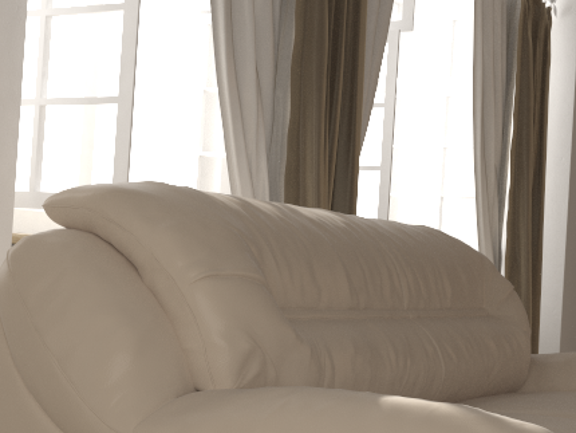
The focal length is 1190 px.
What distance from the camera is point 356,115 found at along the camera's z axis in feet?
13.6

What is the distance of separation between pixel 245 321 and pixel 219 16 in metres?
1.70

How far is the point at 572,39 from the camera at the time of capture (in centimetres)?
651

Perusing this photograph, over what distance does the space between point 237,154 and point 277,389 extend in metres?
1.85

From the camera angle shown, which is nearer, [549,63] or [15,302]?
[15,302]

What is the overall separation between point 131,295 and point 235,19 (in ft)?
5.86

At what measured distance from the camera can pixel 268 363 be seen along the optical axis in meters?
2.04

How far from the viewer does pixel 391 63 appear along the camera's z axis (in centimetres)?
517

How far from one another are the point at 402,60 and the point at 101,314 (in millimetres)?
5171

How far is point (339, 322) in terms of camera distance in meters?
2.41

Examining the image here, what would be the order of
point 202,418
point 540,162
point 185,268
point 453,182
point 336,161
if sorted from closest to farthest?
point 202,418, point 185,268, point 336,161, point 540,162, point 453,182

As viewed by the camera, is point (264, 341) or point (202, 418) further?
point (264, 341)

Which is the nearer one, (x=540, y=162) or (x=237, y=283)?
(x=237, y=283)

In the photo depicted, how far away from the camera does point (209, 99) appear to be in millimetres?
5039

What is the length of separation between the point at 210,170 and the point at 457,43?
7.58ft

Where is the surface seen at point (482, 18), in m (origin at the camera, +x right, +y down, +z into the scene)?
(0.90, -0.92, 5.70)

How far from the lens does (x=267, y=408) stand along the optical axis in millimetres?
1811

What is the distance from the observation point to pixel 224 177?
16.5 feet

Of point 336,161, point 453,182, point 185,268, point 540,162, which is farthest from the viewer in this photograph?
point 453,182

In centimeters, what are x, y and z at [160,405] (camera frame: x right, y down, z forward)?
(-21, 31, 191)

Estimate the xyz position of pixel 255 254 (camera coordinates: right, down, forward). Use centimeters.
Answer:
(-6, 7, 220)

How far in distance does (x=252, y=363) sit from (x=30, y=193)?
1.69m

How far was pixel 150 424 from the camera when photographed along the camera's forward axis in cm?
186
